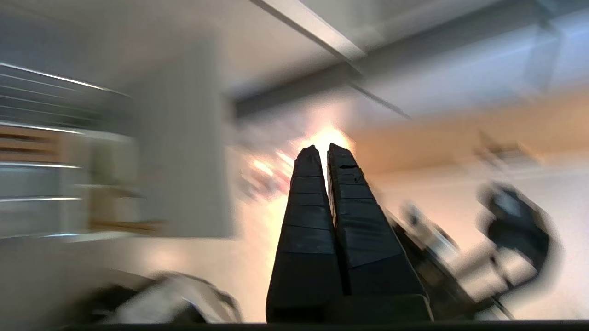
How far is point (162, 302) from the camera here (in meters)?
0.825

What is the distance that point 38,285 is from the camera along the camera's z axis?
79.9 cm

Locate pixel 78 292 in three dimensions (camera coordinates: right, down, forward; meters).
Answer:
(-0.624, 0.355, 0.871)

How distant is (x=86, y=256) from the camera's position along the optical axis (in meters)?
0.896

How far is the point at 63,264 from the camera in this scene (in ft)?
2.778

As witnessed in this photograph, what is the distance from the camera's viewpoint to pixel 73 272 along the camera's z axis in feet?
2.840

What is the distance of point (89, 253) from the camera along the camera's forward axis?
902 millimetres

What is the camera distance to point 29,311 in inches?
30.70

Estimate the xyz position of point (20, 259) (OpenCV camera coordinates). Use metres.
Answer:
(-0.704, 0.232, 0.775)

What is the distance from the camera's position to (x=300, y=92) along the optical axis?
80.5cm

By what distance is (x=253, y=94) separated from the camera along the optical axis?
2.939 feet
